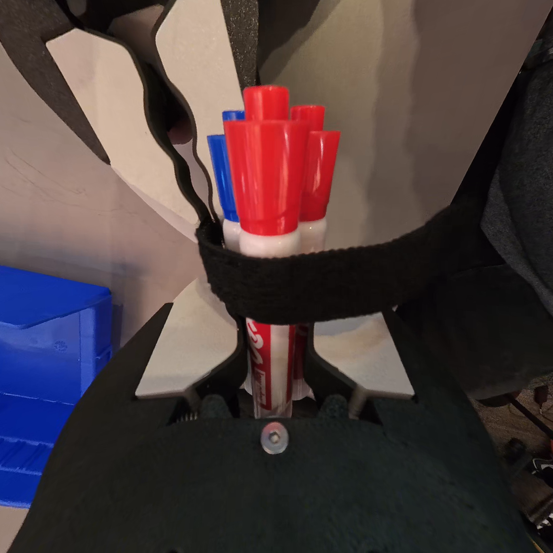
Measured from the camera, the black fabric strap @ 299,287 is 60 mm away.
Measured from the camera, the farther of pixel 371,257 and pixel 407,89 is pixel 407,89.
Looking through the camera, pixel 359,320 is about 81 mm away.
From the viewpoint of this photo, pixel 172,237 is 248 mm away.
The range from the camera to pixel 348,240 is 252 mm.
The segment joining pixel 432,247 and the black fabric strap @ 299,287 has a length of 94 mm.
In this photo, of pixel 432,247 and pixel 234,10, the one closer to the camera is pixel 234,10.
